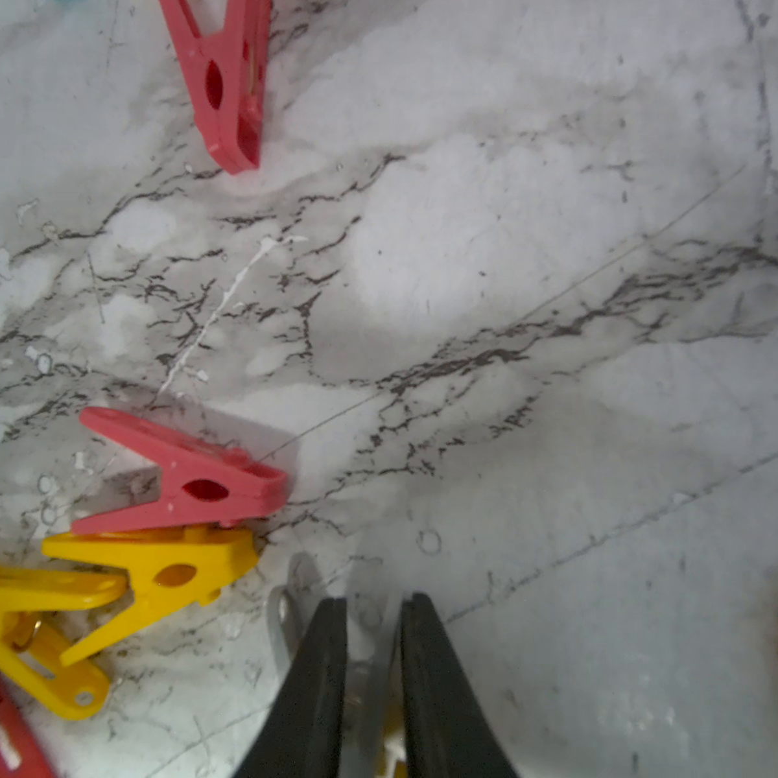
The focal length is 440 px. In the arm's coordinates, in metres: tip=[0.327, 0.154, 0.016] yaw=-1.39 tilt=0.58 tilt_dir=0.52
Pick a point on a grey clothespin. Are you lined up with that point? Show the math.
Grey clothespin: at (371, 646)
Going straight down, the gripper lands at: (381, 612)
Offset right in the picture ≈ -0.002 m
Offset up in the picture ≈ -0.008 m
Picture right, in the arm's axes = (cos(yaw), sin(yaw)) = (cos(-1.39), sin(-1.39)) = (0.180, -0.984)
Picture up, in the arm's axes = (-sin(yaw), cos(yaw)) = (0.984, 0.180)
Move = offset right × picture right + offset up × picture up = -0.002 × (0.180, -0.984) + (-0.008) × (0.984, 0.180) = (-0.008, 0.001) m
New position = tip + move = (0.327, 0.154) + (-0.008, 0.001) = (0.319, 0.155) m
Distance to move = √((-0.008)² + 0.001²) = 0.008 m
Lined up (within 0.02 m)? 0.008 < 0.02, so yes
